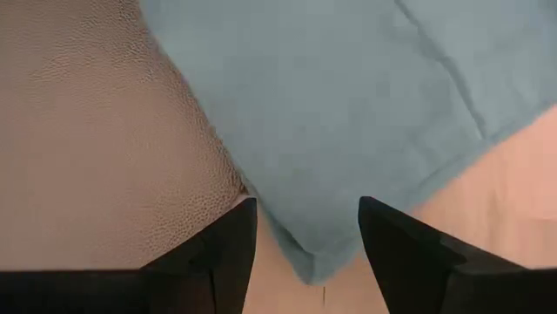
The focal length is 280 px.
The estimated depth of the light blue cloth napkin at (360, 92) from the camera is 14.0 centimetres.
In the photo, the light blue cloth napkin is found to the right of the gripper.
